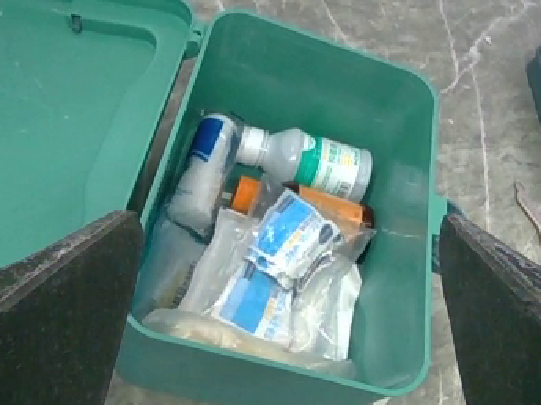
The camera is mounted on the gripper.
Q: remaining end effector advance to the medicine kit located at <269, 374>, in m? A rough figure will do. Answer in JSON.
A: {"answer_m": 0.03}
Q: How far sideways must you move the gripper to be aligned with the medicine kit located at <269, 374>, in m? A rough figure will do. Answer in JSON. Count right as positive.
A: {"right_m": -0.02}
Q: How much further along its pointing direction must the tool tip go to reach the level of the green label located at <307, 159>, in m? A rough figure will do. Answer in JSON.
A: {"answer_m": 0.20}
